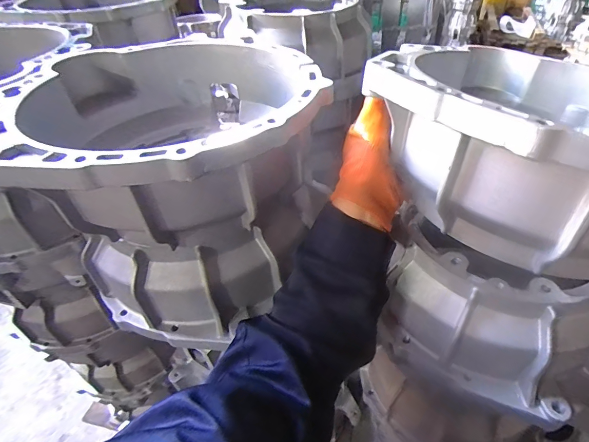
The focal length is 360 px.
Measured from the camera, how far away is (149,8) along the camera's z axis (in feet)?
2.531

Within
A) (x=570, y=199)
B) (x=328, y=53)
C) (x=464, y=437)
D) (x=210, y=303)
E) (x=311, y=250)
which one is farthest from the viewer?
(x=328, y=53)

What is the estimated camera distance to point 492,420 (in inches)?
18.23

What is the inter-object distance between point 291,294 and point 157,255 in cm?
16.0

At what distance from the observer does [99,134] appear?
50.6cm

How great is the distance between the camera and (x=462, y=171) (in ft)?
0.861

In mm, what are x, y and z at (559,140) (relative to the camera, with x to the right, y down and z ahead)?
(157, -47, 198)

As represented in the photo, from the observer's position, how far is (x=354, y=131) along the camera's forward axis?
1.118 feet

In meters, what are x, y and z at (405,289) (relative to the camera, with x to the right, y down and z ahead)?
(0.122, 0.075, 0.381)

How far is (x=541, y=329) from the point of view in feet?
1.008

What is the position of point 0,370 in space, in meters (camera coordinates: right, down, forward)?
(-1.325, 0.683, 1.770)

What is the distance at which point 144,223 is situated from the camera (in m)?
0.337

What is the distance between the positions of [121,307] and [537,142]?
0.477 m

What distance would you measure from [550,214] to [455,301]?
13.1 centimetres

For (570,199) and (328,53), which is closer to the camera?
(570,199)

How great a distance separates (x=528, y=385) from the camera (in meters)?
0.322

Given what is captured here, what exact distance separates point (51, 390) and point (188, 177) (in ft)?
6.111

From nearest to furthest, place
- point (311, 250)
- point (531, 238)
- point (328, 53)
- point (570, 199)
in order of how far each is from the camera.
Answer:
point (570, 199), point (531, 238), point (311, 250), point (328, 53)

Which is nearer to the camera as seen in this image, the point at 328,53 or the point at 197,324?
the point at 197,324

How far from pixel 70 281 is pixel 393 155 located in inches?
23.90

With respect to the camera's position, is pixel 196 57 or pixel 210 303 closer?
pixel 210 303

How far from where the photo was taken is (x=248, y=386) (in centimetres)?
28.3

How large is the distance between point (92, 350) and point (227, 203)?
0.604 m
